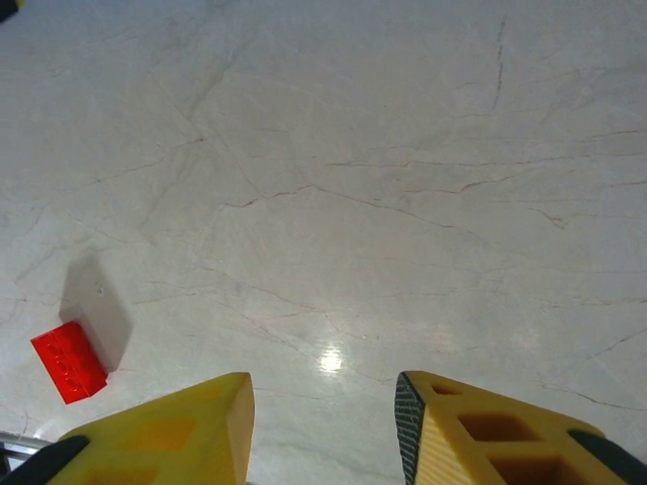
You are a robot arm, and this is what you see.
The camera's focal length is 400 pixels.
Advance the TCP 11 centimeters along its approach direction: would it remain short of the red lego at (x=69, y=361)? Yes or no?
Yes.
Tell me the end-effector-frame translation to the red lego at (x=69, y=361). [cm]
You'd move 20.9 centimeters left, 15.9 centimeters down and 18.1 centimeters forward.
